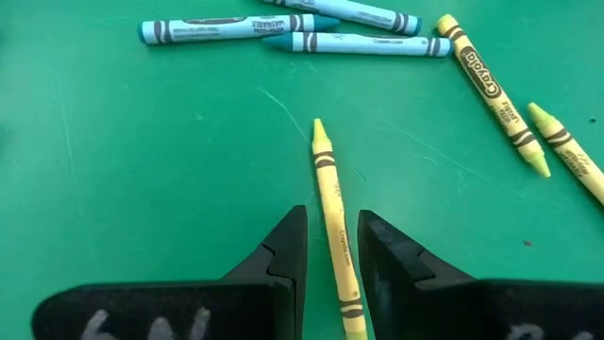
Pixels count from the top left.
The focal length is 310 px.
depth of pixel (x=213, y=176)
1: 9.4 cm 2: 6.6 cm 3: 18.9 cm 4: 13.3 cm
4
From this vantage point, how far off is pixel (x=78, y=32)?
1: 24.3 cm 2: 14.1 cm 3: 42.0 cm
2
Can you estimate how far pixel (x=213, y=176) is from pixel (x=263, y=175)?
2.2 cm
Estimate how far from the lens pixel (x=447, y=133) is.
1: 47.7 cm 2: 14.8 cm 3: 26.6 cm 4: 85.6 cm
2
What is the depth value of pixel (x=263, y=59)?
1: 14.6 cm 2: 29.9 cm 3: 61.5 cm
1
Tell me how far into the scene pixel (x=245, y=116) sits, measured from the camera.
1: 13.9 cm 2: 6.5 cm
1
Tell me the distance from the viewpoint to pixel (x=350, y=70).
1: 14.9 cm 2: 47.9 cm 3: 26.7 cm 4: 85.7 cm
1
